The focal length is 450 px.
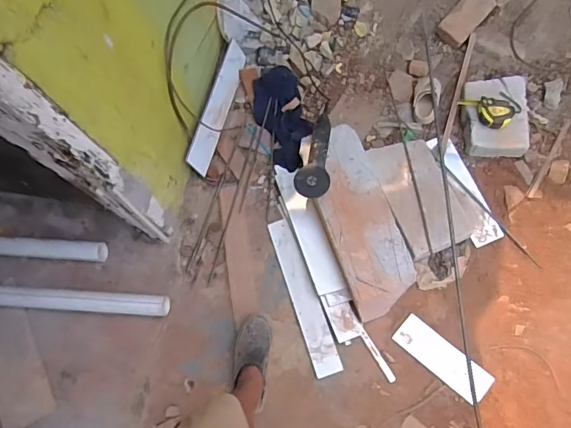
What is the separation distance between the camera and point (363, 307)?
126.0cm

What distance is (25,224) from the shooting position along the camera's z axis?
1527 millimetres

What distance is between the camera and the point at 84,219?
149.7cm

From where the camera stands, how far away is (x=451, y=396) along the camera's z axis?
1192 mm

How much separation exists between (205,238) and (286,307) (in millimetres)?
346

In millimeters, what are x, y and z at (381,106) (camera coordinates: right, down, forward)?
(326, -358, 1517)

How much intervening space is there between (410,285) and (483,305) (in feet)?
0.741

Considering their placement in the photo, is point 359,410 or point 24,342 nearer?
point 359,410

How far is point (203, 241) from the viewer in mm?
1444

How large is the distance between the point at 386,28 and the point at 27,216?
1361 mm

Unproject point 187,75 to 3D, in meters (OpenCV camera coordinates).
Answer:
(-0.286, -0.407, 1.402)

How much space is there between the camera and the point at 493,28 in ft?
5.060

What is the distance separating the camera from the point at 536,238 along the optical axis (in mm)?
1321

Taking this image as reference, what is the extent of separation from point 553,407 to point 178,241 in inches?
46.75

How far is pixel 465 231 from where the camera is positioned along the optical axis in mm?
1342

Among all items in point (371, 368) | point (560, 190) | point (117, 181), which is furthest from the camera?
point (560, 190)

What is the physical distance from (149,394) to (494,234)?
44.22 inches

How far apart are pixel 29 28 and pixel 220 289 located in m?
0.817

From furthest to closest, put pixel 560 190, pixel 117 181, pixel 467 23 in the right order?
pixel 467 23 > pixel 560 190 > pixel 117 181

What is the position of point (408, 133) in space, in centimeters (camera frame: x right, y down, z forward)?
(40.6, -26.2, 147.3)

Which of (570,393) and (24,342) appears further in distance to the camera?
(24,342)

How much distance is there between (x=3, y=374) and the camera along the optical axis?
54.01 inches

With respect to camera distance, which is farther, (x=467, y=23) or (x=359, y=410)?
(x=467, y=23)
